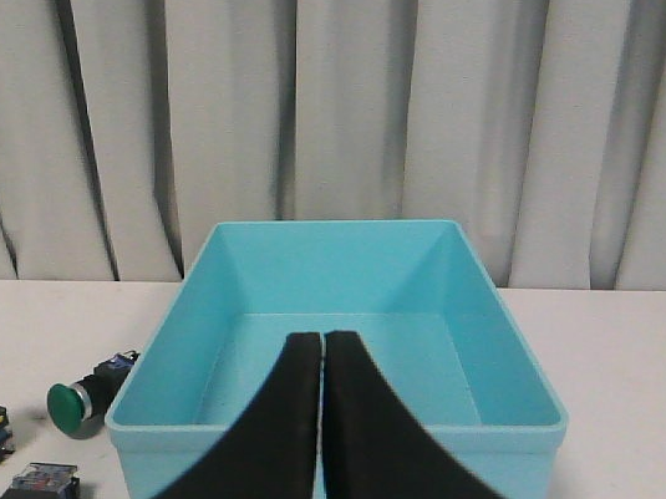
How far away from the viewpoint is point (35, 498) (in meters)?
0.366

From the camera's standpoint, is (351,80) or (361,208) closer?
(351,80)

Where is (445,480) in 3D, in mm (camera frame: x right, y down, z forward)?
(12, 25, 69)

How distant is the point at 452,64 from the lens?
56.3 centimetres

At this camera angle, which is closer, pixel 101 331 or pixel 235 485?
pixel 235 485

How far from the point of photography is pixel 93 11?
0.556m

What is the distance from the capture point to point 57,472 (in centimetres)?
38.7

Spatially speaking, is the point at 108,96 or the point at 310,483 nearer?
the point at 310,483

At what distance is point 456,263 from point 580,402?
153 mm

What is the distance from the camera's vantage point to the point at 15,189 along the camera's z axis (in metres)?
0.657

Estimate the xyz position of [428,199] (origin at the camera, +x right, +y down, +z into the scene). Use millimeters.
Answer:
(98, -51, 626)

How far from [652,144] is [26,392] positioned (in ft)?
2.018

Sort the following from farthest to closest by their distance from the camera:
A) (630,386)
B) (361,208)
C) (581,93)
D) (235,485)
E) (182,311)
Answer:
(361,208), (581,93), (630,386), (182,311), (235,485)

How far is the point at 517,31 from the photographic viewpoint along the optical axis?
0.579m

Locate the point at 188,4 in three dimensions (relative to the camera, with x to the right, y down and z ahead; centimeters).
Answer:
(-13.0, -22.1, 54.5)

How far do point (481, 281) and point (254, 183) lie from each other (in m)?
0.263

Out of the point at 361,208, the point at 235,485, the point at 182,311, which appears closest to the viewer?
the point at 235,485

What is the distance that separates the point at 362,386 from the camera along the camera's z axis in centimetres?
9.1

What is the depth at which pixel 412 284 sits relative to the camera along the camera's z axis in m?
0.611

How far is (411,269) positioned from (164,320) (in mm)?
272

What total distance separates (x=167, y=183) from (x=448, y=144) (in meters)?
0.304

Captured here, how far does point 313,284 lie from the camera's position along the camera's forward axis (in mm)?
614

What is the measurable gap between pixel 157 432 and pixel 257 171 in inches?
14.04
